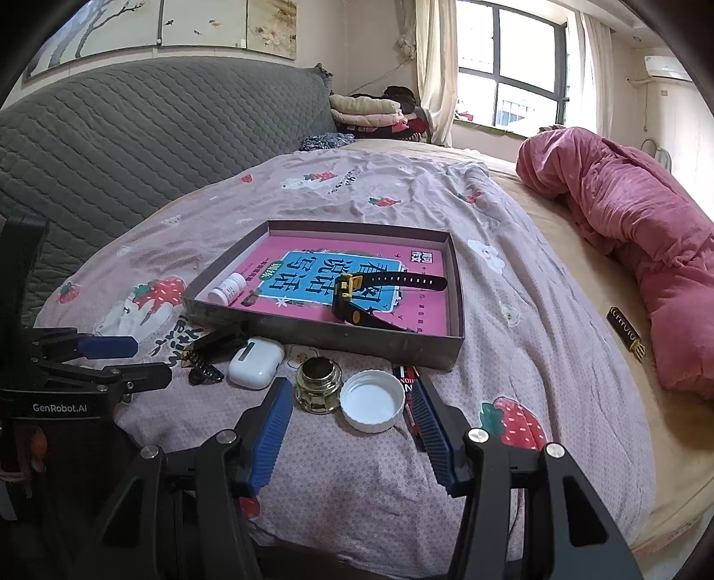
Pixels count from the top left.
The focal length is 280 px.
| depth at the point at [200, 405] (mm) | 210 |
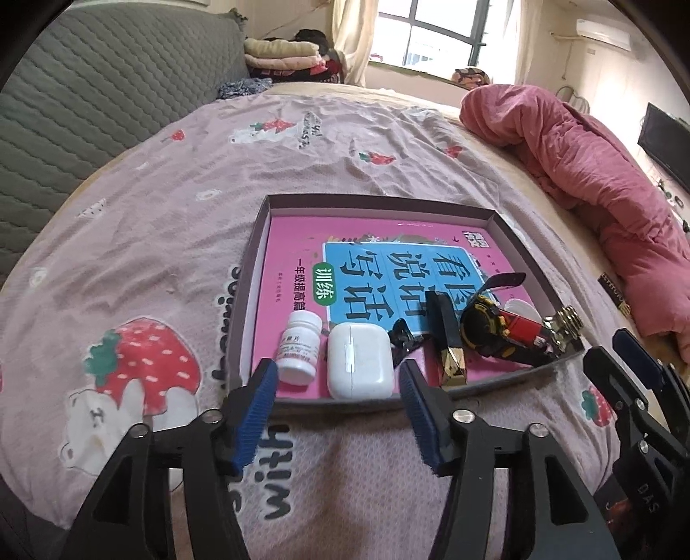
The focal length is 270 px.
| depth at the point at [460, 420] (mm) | 69 |
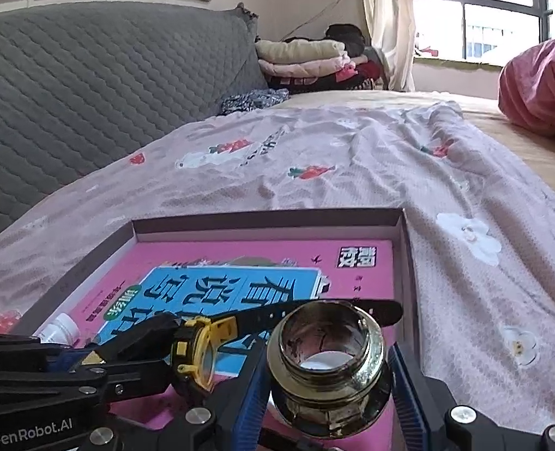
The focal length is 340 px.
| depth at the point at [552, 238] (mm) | 251 |
